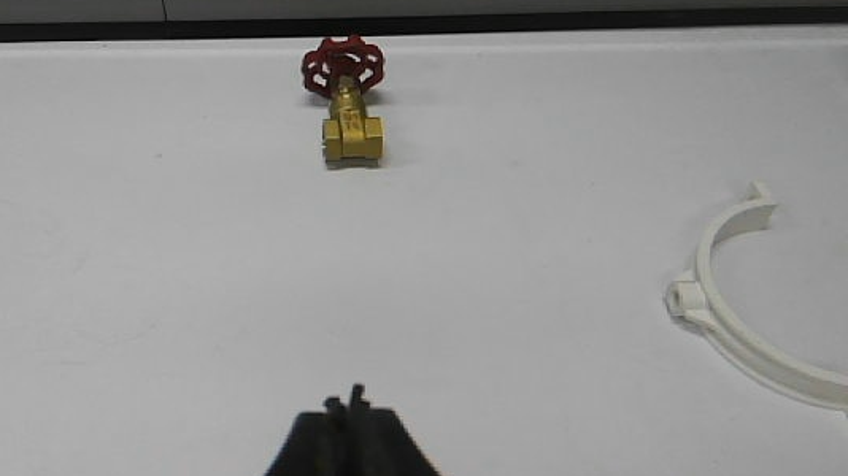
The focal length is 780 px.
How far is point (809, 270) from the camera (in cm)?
42.3
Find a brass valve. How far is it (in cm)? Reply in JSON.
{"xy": [342, 69], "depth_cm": 47.7}
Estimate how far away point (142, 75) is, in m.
0.52
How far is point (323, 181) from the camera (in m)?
0.46
